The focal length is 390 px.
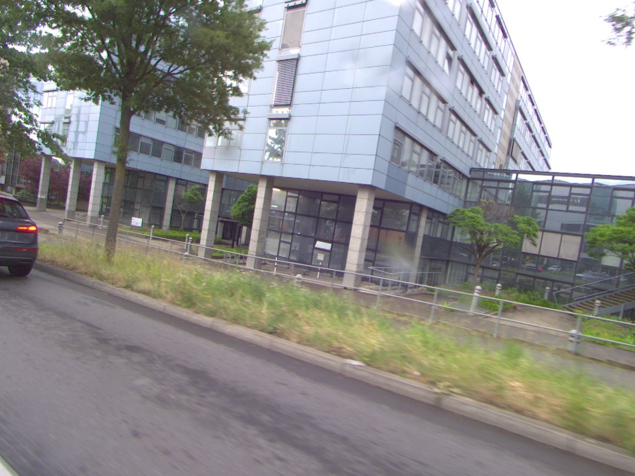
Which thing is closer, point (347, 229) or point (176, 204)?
point (347, 229)

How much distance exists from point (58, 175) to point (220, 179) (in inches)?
1627

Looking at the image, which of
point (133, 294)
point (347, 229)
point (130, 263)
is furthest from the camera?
point (347, 229)

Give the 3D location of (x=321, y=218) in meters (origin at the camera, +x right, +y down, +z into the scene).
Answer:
(0.35, -1.41, 29.35)

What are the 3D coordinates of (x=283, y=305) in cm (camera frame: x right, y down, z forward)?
(-53, 104, 628)

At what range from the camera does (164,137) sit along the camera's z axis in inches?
1687

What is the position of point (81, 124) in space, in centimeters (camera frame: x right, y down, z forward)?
(-2279, -1062, 3975)

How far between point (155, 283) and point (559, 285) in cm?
2829

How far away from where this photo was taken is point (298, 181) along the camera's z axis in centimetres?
2445

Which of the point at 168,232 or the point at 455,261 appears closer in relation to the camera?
the point at 455,261

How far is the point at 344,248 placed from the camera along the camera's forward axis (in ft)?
91.6

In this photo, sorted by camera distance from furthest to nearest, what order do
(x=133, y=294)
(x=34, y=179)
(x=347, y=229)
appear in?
(x=34, y=179)
(x=347, y=229)
(x=133, y=294)

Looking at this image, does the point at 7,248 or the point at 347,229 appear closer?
the point at 7,248

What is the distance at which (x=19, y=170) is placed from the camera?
2091 inches

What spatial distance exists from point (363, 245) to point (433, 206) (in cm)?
849

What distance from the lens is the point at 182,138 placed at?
44.4 m

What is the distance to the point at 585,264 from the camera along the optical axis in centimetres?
2630

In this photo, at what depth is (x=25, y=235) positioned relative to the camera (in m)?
7.86

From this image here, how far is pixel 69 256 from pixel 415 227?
20.8m

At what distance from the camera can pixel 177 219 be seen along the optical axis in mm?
46397

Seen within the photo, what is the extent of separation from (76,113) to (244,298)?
139 feet

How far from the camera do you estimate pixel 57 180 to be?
187 ft

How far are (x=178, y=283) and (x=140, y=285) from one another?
0.78 meters
